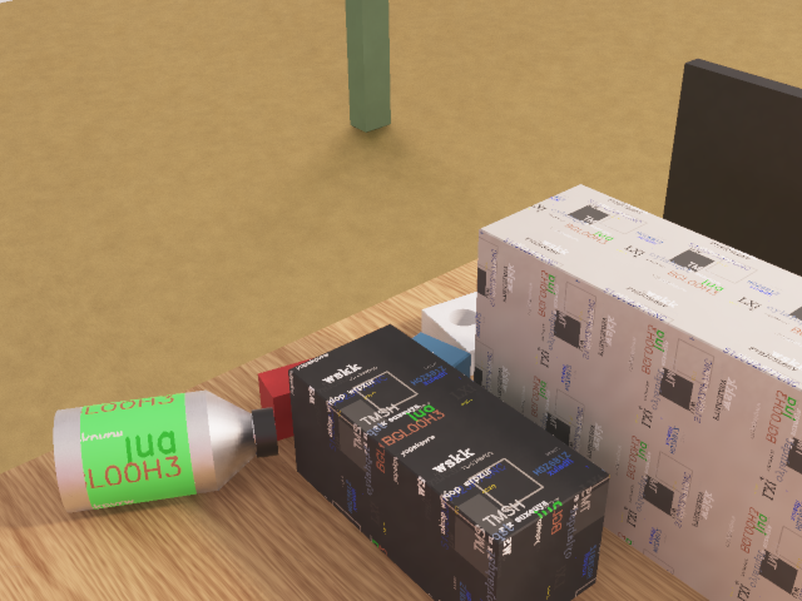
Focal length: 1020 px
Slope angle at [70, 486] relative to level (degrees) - 80°
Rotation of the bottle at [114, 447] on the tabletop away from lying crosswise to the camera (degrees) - 12°
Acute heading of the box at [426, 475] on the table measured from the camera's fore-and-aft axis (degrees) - 38°
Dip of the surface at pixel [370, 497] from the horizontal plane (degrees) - 90°
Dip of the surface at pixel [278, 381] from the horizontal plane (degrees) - 0°
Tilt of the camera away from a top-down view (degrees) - 58°
